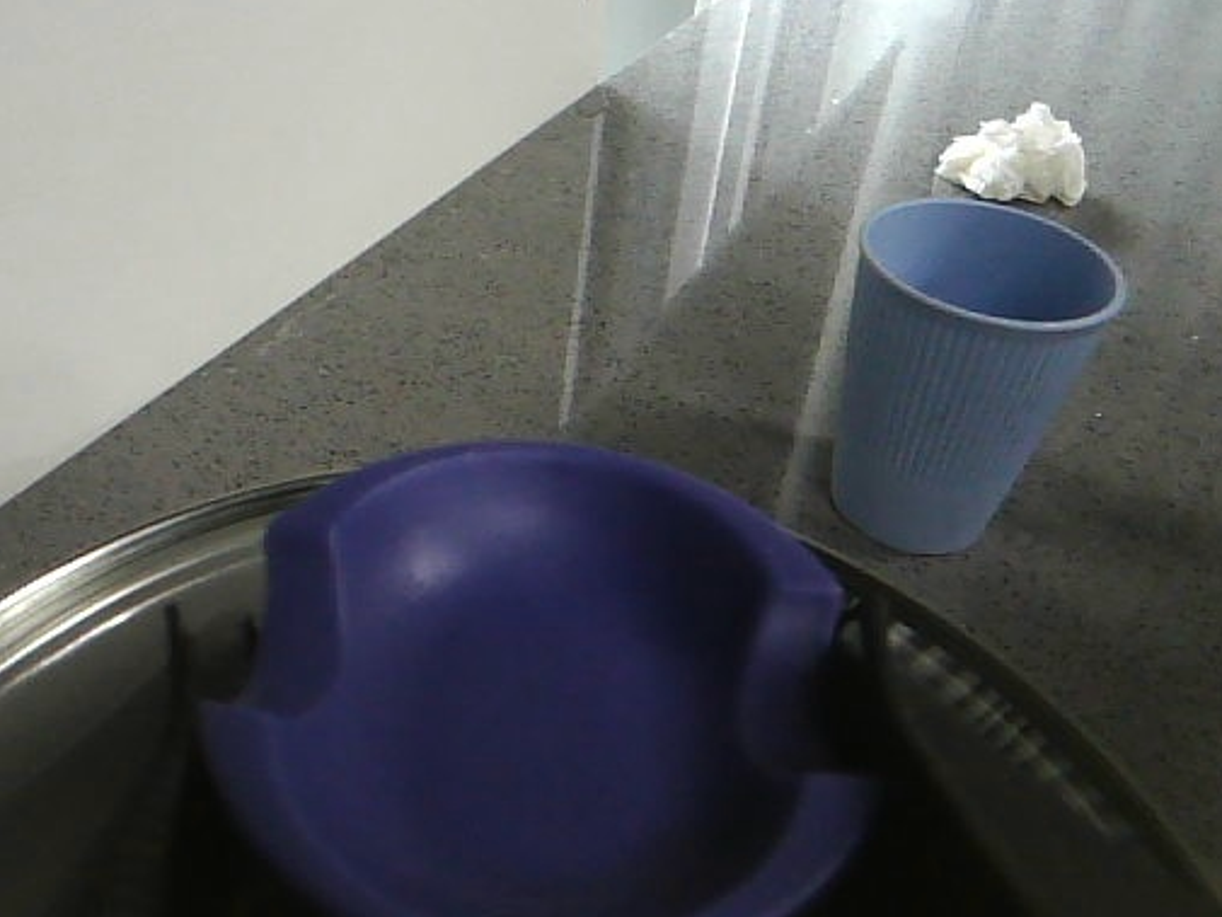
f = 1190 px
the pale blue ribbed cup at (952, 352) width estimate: 7.0 centimeters
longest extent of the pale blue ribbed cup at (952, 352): 12.0 centimeters
